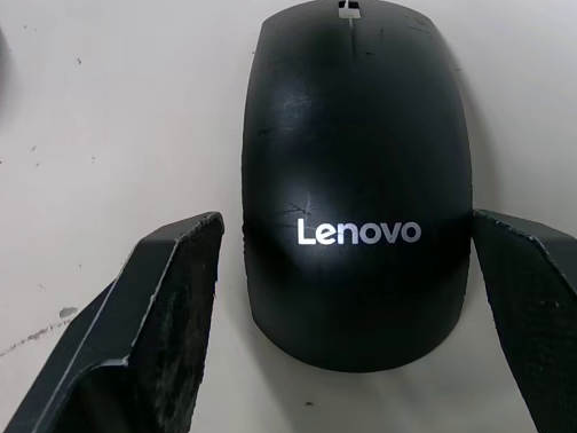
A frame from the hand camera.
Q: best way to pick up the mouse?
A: Hold it lightly by its left and right sides and don't squeeze hard enough to crack the plastic shell.
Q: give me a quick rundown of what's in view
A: A black Lenovo computer mouse is lying on a white surface with some dark specks and scuffs. Two worn black gripper jaws reach in from the lower left and lower right, one on each side of it.
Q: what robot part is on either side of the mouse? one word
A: Jaws
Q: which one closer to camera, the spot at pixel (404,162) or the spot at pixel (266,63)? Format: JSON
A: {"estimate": "spot at pixel (404,162)"}
